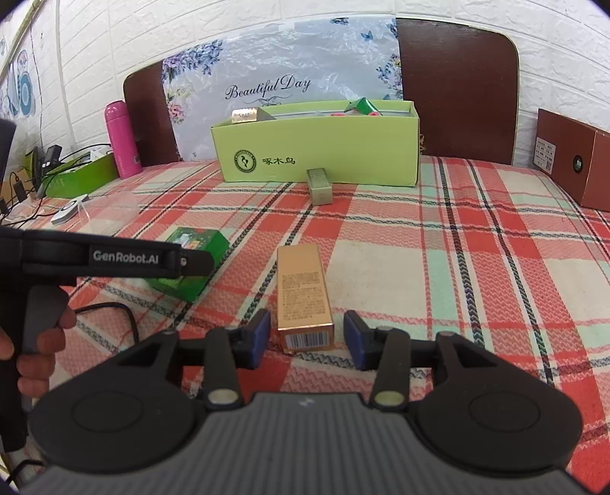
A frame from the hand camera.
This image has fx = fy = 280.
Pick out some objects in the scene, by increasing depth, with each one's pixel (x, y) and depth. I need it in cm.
green box: [188, 289], 19.1 cm
green box: [383, 149], 31.1 cm
dark brown wooden chair: [461, 81], 35.1 cm
floral plastic bag: [351, 58], 38.8 cm
green box: [87, 178], 51.0 cm
pink bottle: [126, 155], 56.0 cm

